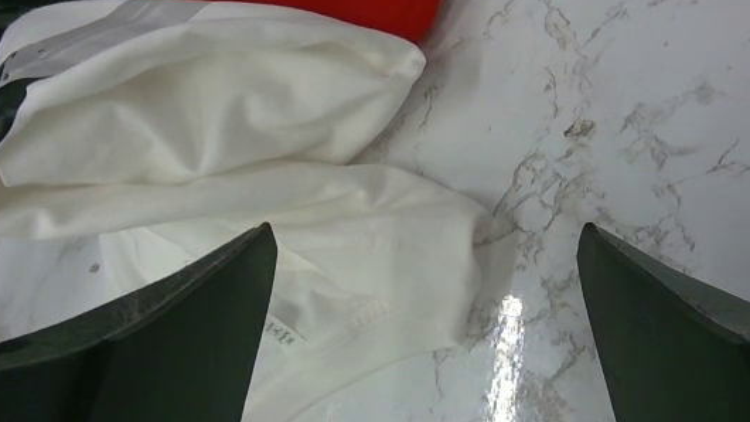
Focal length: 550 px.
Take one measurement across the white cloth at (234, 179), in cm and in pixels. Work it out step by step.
Physical size: about 22.8 cm
Edge pixels: (73, 3), (398, 358)
Size in pixels = sqrt((398 - 73)^2 + (358 - 3)^2) = 481 px
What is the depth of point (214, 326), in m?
0.108
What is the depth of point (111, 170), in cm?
22.8
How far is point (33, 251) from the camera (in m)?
0.420
